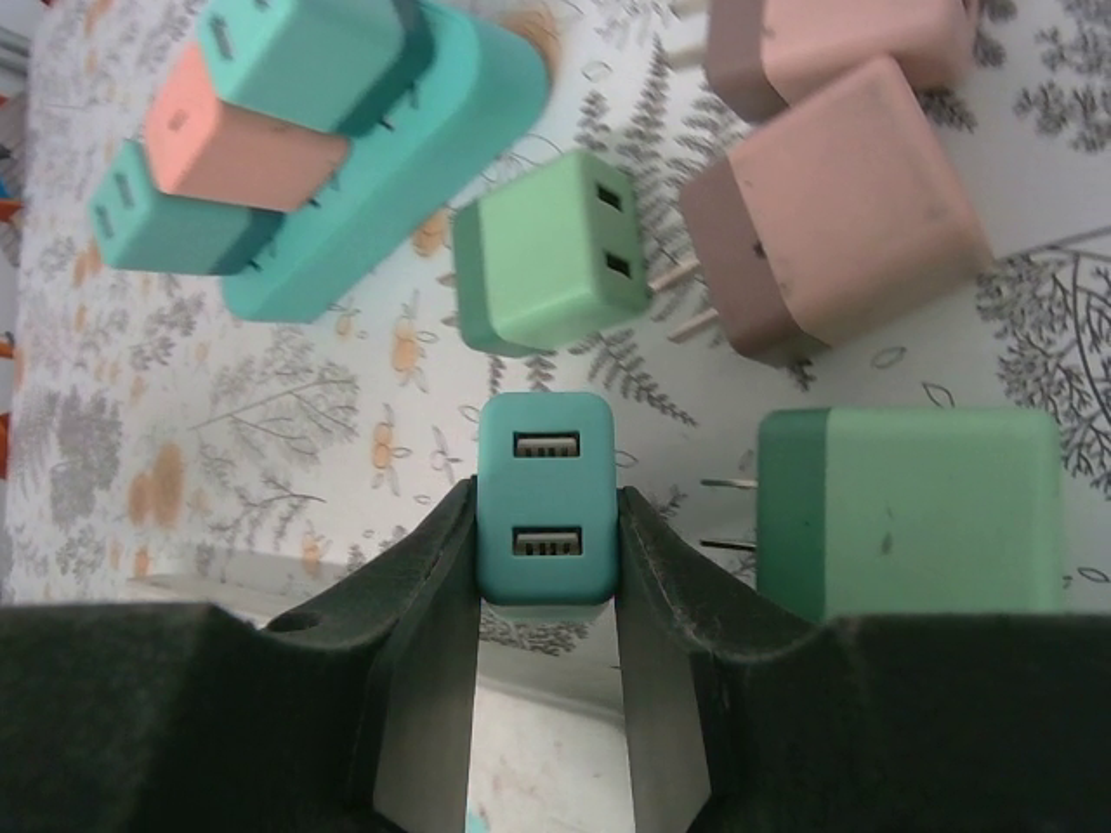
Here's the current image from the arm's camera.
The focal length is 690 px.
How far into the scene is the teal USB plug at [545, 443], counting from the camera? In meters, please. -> 0.128 meters
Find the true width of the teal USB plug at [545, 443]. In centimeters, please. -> 2.5 centimeters
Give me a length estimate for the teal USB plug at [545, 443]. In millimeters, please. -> 41 millimeters
